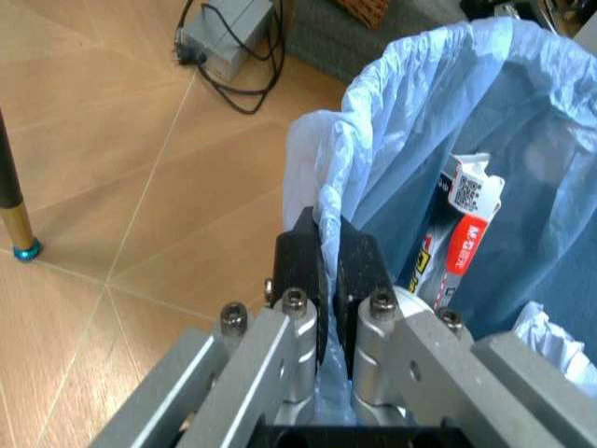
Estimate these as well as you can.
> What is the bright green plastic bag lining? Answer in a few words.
The bag is blue, lining a bin
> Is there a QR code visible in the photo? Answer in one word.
Yes
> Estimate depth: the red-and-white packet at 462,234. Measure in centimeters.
19.0 cm.
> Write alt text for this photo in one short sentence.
A gripper pinches the edge of a blue bin liner above a tiled floor.
